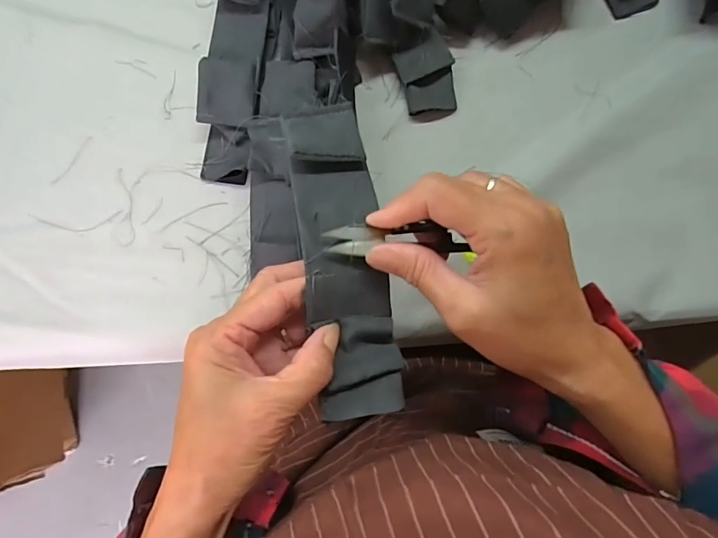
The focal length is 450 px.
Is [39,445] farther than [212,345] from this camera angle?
Yes

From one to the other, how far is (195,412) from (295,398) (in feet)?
0.148

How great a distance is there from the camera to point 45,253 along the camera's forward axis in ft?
1.197

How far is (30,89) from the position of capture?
385 mm

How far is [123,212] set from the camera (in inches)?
14.58

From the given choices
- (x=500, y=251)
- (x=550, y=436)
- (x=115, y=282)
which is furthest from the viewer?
(x=115, y=282)

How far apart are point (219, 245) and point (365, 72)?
19.4 centimetres

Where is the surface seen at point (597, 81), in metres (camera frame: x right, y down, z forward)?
(0.209, -0.164, 0.391)

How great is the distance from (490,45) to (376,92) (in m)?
0.110

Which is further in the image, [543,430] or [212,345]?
[543,430]

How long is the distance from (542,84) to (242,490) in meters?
0.383

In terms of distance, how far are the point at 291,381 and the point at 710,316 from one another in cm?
35.5

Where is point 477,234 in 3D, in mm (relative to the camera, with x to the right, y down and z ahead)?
(53, -16, 200)

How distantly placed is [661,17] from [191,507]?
20.14 inches

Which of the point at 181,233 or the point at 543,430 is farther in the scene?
the point at 181,233

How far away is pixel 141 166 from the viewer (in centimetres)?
37.9

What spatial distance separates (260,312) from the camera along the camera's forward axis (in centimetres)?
22.2

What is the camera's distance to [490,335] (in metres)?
0.209

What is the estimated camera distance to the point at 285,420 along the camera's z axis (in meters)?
0.205

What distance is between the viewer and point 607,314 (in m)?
0.238

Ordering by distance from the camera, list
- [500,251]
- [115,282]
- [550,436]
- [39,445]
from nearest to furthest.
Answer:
1. [500,251]
2. [550,436]
3. [115,282]
4. [39,445]

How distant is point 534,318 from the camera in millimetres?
202

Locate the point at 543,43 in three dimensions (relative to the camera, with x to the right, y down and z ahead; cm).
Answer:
(16.1, -19.7, 39.1)
